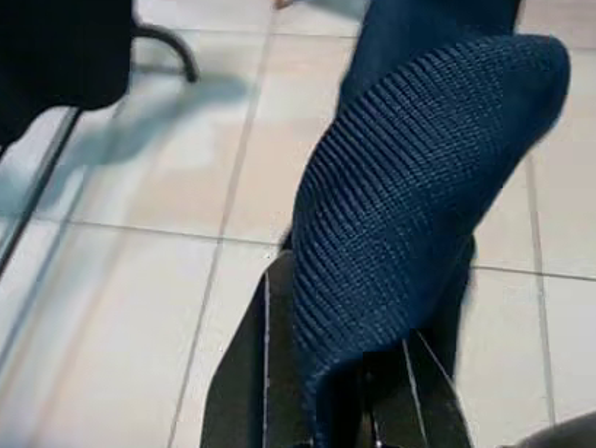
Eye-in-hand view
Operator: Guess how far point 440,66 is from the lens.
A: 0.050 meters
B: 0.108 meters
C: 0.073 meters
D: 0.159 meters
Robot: C
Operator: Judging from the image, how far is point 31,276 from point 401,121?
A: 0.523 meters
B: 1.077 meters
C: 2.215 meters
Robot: B
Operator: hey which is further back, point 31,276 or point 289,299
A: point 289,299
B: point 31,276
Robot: B
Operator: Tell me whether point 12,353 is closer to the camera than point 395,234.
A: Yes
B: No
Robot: B
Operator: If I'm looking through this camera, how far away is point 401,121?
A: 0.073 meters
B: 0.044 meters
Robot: A
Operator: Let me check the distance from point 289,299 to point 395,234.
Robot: 0.016 meters
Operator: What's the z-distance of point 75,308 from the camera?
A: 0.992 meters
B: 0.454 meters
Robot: A
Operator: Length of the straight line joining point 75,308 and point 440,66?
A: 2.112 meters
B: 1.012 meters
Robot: B
